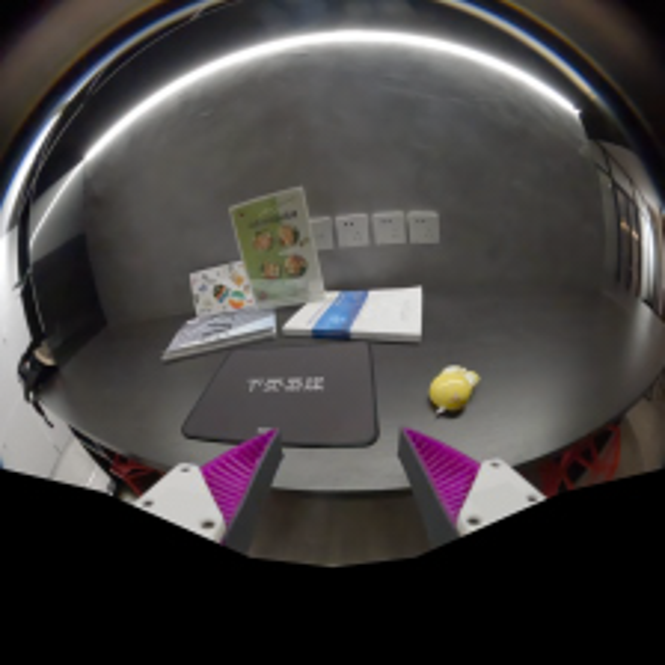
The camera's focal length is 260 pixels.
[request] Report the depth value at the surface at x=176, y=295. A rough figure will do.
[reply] 81 centimetres
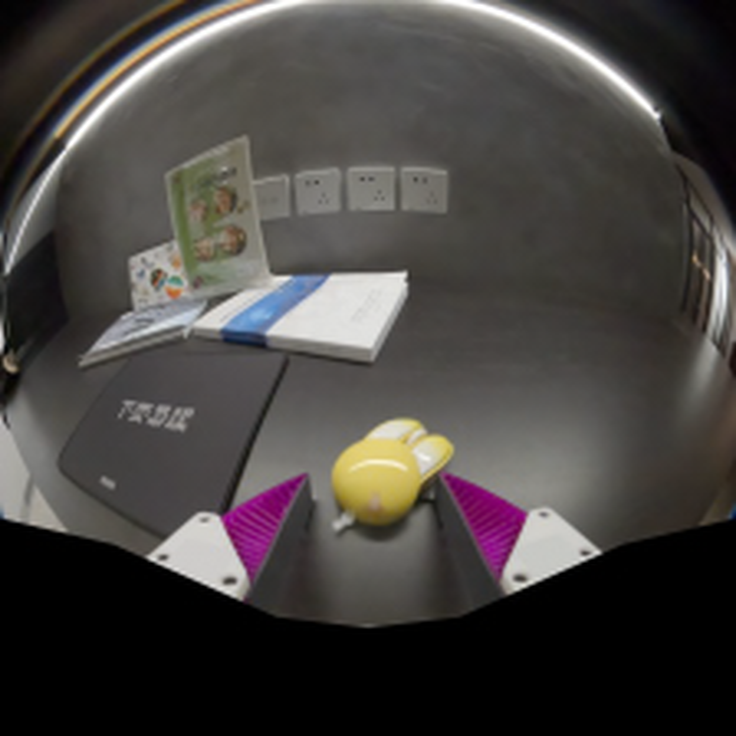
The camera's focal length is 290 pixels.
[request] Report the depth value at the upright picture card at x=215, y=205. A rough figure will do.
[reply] 42 centimetres
